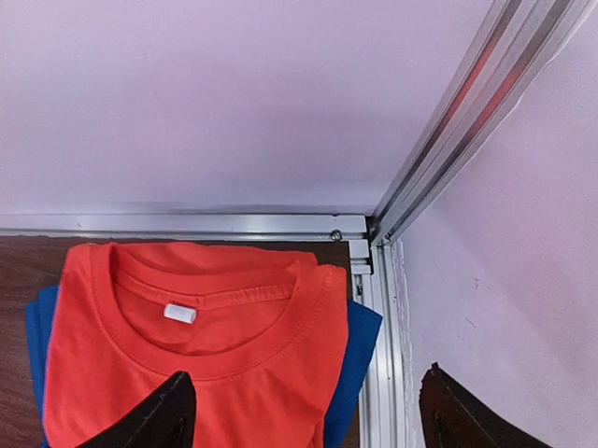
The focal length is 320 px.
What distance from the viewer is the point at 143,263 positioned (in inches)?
9.72

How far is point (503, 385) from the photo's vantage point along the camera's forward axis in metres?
0.16

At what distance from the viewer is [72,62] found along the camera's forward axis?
0.15 meters

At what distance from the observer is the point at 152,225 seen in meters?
0.33

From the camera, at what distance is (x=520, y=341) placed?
153mm

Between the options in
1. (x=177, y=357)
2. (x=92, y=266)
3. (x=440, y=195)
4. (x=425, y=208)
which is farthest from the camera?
(x=425, y=208)

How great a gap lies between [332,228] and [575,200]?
252 mm

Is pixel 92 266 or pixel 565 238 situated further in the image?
pixel 92 266

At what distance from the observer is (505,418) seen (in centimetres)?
14.9

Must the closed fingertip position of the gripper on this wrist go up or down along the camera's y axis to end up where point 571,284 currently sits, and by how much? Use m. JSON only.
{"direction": "up", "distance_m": 0.023}

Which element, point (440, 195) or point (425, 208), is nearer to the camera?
point (440, 195)

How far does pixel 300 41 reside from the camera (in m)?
0.16

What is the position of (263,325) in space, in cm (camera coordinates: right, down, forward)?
(-2.9, 7.5, 22.1)

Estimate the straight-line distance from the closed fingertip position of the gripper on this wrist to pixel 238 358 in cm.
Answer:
13.2

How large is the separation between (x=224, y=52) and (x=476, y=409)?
0.652 ft

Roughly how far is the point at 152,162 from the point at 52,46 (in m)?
0.14

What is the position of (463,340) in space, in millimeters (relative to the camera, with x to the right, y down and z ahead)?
(127, 93, 217)

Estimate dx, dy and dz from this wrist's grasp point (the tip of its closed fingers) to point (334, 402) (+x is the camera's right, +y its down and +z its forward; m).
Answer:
(0.024, 0.091, 0.135)

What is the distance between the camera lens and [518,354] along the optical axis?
0.15 meters

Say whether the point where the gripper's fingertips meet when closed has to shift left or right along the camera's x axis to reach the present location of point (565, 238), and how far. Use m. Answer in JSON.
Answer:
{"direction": "right", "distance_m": 0.135}

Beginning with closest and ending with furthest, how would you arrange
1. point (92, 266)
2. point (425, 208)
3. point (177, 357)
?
point (177, 357)
point (92, 266)
point (425, 208)

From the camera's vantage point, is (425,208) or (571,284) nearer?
(571,284)

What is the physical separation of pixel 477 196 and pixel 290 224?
0.20 m

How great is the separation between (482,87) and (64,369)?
0.36 meters

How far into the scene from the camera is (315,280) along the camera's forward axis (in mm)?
237

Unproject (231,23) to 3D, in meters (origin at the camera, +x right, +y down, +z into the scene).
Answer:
(-0.039, -0.107, 0.145)

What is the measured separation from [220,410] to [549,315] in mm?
217
